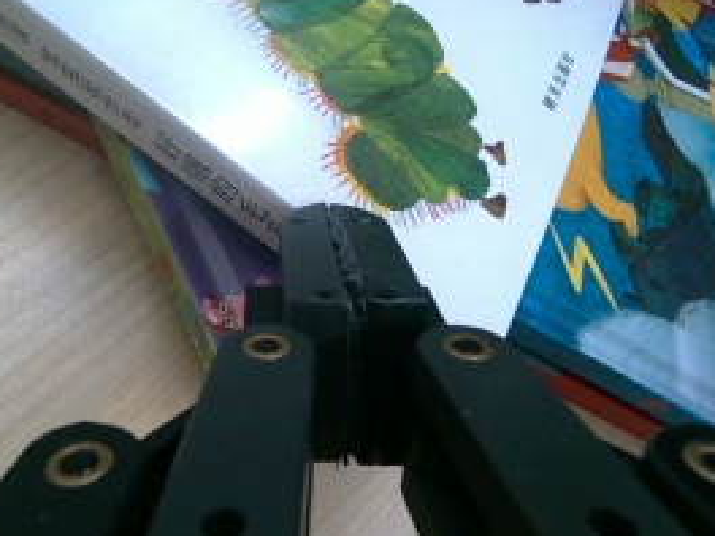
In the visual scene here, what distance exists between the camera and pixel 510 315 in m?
0.123

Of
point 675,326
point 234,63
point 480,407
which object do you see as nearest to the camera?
point 480,407

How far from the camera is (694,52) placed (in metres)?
0.229

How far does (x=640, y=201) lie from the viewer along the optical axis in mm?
180

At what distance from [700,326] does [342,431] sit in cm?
12.7

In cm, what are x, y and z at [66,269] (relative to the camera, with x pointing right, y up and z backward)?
(-6.5, 0.0, -12.3)

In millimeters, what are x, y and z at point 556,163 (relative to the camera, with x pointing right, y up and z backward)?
(51, 27, -162)

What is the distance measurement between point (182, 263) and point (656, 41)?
192mm

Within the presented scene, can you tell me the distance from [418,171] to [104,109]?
0.065 meters

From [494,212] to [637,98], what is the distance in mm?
101

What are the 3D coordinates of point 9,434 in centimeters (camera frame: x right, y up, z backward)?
(-6.8, -3.3, -10.7)

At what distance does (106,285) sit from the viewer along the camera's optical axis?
0.414ft

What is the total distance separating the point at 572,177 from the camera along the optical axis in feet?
0.552

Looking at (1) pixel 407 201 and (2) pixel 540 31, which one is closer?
(1) pixel 407 201

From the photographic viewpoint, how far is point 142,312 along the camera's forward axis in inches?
5.04

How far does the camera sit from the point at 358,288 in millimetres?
84

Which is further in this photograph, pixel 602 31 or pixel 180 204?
pixel 602 31

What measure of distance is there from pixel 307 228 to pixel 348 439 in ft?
0.109

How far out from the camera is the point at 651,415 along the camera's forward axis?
0.165 metres

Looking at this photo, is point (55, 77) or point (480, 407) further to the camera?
point (55, 77)

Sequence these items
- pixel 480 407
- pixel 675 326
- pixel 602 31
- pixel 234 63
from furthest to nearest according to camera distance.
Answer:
pixel 602 31 → pixel 675 326 → pixel 234 63 → pixel 480 407

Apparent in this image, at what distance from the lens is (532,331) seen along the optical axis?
143 millimetres
